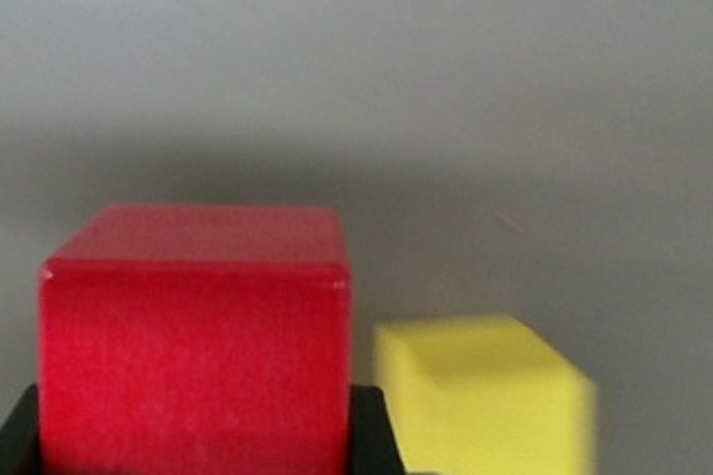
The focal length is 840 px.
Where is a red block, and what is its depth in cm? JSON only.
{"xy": [191, 319], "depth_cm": 13.0}
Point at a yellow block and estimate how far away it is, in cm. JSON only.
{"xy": [490, 408], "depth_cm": 24.1}
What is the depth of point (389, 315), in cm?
29.1
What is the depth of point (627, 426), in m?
0.305
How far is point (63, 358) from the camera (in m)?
0.132
